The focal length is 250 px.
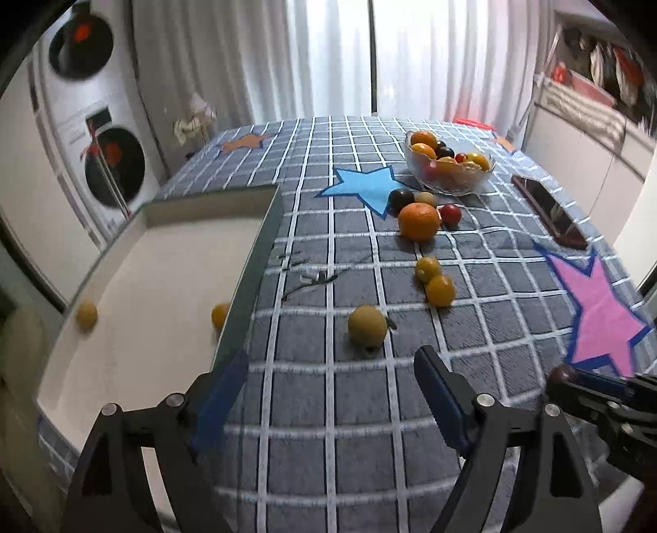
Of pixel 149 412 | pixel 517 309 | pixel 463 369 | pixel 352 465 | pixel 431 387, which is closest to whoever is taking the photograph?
pixel 149 412

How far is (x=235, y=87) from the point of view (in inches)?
48.34

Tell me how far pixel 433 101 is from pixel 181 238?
5.476ft

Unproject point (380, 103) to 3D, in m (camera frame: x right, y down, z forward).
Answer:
(0.317, -1.018, 1.322)

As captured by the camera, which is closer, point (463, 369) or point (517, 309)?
point (463, 369)

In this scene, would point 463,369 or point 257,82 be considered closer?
point 463,369

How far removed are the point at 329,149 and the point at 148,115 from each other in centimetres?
190.9

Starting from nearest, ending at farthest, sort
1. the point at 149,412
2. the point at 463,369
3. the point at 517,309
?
the point at 149,412 < the point at 463,369 < the point at 517,309

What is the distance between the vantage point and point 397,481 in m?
0.099

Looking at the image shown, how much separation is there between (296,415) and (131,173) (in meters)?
1.635

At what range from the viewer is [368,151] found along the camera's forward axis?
389 mm

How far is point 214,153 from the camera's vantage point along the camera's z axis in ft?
1.523

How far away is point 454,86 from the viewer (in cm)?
118.7

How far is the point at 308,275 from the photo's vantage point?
206 mm

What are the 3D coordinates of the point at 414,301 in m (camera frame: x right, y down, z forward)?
(0.065, 0.026, 0.184)

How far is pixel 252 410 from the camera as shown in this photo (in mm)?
134

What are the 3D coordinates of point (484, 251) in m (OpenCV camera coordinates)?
(0.152, -0.016, 0.215)

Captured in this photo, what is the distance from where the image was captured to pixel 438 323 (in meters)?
0.169

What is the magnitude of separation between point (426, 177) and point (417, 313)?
0.586ft

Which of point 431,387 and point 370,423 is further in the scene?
point 370,423

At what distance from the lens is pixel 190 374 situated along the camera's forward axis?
0.488 ft

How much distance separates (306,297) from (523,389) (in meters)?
0.180

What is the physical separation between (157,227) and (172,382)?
0.229 metres
